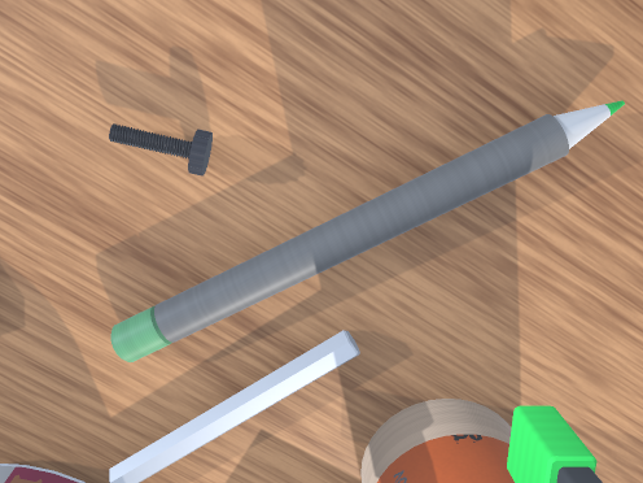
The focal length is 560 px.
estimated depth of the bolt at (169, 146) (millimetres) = 117
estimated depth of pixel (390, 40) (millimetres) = 119
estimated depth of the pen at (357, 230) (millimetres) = 121
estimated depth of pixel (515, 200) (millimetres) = 131
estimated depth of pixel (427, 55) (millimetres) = 121
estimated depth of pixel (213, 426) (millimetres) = 136
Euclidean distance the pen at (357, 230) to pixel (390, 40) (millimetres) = 41
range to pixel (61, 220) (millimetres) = 126
